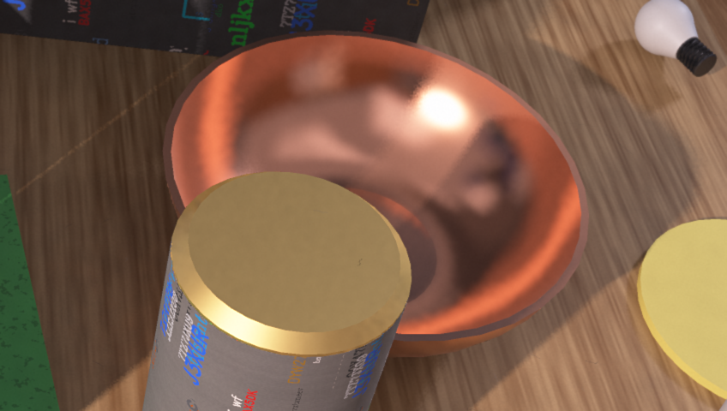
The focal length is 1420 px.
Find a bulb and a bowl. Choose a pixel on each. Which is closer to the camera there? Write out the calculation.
Bulb: pixel (673, 35), depth ≈ 66.8 cm
Bowl: pixel (406, 157), depth ≈ 58.3 cm
Depths: 58.3 < 66.8
Closer to the camera: bowl
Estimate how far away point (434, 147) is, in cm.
58.2
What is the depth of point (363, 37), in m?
0.57
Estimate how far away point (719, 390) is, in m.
0.54
